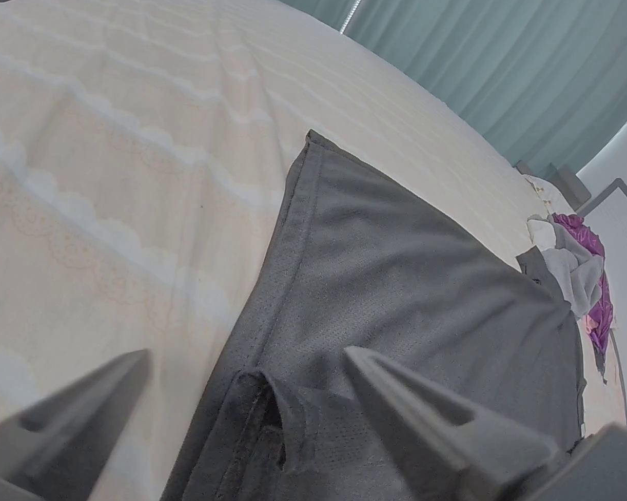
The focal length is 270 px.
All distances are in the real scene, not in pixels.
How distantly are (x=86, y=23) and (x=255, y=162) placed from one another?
309mm

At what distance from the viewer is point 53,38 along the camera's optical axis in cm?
13.4

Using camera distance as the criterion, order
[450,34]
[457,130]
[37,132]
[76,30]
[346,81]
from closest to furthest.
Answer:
[37,132] < [76,30] < [346,81] < [457,130] < [450,34]

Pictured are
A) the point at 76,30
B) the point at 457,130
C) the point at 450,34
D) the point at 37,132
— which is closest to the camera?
the point at 37,132

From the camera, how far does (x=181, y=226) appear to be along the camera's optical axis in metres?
0.126

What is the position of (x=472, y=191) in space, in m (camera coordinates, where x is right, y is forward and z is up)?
(0.283, 0.443, 0.095)

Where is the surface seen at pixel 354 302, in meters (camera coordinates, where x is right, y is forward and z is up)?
(0.023, 0.152, -0.029)

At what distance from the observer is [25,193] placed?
0.081 m

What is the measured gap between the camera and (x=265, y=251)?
146 millimetres

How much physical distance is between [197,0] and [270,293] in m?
0.688

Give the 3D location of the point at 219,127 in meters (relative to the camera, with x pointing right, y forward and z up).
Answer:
(-0.069, 0.181, 0.095)

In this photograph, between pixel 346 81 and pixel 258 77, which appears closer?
pixel 258 77

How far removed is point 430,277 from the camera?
8.25 inches

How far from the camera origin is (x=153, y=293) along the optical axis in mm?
102

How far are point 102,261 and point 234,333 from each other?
0.069m

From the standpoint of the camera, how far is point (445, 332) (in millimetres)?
186

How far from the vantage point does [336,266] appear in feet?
0.521

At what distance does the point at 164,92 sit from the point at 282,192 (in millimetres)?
134

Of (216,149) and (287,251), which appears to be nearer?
(287,251)

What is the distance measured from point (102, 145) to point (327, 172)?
166mm

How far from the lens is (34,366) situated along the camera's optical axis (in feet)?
0.199

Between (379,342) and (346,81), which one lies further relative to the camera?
(346,81)

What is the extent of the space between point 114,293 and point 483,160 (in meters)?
0.909
